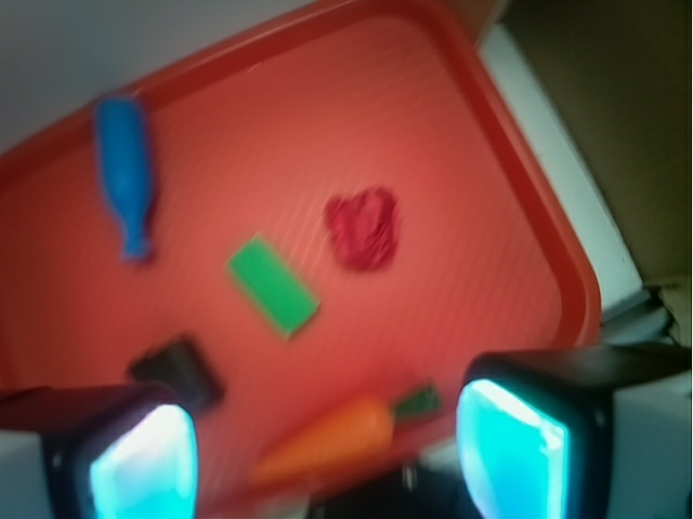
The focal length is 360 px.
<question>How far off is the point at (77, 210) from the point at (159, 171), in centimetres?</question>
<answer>7.1</answer>
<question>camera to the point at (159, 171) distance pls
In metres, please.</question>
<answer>0.259</answer>
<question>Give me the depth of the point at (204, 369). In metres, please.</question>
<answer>0.235</answer>
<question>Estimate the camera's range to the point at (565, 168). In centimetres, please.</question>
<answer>25.0</answer>
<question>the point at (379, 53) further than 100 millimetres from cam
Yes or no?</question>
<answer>Yes.</answer>
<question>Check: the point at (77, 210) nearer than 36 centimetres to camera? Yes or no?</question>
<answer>Yes.</answer>
